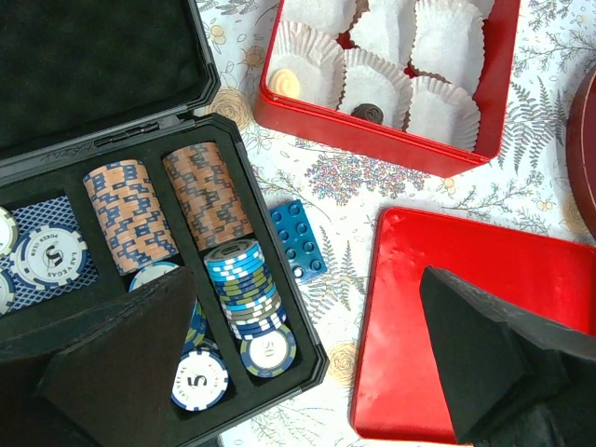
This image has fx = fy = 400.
(1) I need the image direction: is the small blue brick at (289, 218) up or down from the red box at (319, 125) in this shot?
Solution: down
(2) Which side of the jaws is the small blue brick at (289, 218) on in the picture, left or right?
Solution: left
(3) Along the gripper's pointing axis, does a displacement of 9.4cm bring the fingertips beyond the plane level with the red box at (319, 125)? (Y/N)
Solution: N
